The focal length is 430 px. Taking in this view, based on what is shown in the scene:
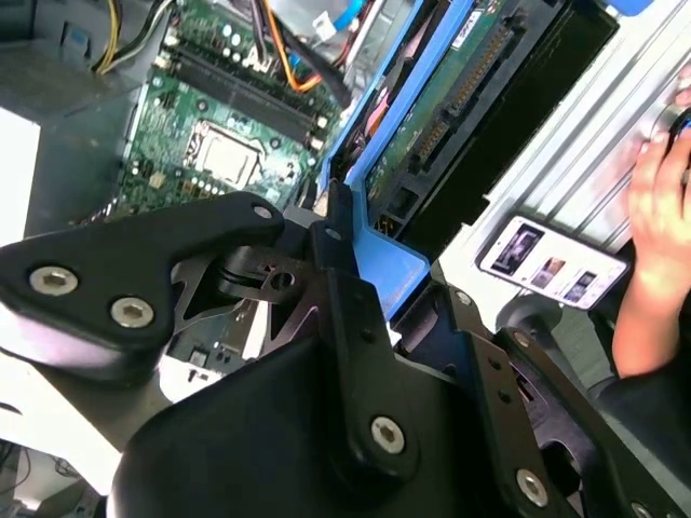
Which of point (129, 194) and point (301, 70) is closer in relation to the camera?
point (301, 70)

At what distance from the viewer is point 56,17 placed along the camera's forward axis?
37.0 centimetres

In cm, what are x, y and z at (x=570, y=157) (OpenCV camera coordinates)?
(22.9, -10.0, 42.9)

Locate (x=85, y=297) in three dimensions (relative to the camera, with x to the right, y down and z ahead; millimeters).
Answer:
(-40, 7, 66)

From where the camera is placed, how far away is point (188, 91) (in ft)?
1.277

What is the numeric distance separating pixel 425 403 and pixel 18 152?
31.5 cm

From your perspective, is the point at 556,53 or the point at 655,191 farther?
the point at 655,191

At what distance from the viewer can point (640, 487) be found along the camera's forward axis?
0.086 m

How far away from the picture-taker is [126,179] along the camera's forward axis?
43.6 centimetres

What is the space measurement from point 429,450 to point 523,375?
0.051m

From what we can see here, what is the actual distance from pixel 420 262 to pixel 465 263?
381mm

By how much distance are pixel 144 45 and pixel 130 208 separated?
6.37 inches

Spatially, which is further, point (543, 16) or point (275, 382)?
point (543, 16)

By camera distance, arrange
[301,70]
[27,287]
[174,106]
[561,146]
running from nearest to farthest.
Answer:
[27,287], [301,70], [174,106], [561,146]

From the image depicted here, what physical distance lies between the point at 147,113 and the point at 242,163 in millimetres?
99

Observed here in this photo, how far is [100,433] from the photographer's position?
6.2 centimetres

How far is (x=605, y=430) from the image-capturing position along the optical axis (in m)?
0.099

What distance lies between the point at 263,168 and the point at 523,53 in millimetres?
340

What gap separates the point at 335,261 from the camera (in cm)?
10.9

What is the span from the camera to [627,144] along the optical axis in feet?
1.381

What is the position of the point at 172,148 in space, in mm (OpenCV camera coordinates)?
(-169, -105, 418)

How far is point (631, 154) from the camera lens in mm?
426

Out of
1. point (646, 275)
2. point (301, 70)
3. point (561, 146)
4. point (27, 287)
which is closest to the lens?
point (27, 287)
